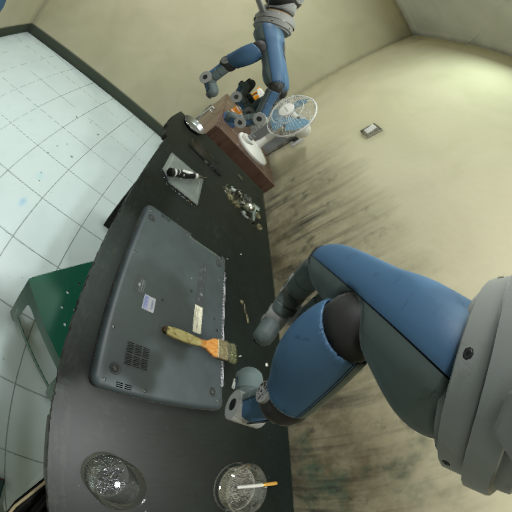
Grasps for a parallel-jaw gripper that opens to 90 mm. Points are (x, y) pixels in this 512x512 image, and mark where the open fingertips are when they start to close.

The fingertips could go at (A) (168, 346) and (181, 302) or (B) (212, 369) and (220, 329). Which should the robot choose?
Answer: B

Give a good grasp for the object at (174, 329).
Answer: [[200, 355], [201, 332]]

